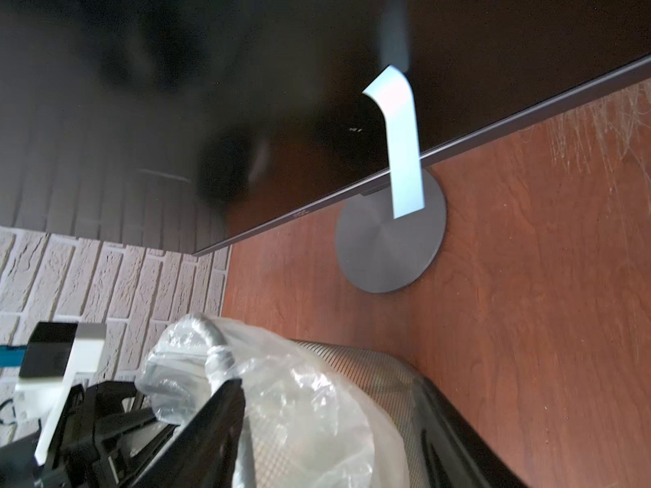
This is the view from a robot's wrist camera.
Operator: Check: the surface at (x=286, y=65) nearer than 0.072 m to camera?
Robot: Nope
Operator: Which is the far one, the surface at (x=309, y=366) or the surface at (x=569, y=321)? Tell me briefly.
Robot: The surface at (x=569, y=321) is further away.
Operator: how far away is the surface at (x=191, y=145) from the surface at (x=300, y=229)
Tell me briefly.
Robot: I get 0.383 m.
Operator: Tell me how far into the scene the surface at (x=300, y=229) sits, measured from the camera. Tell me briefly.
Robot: It's 0.583 m away.
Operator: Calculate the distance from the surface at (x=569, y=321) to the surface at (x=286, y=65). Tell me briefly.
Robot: Straight line: 0.311 m.
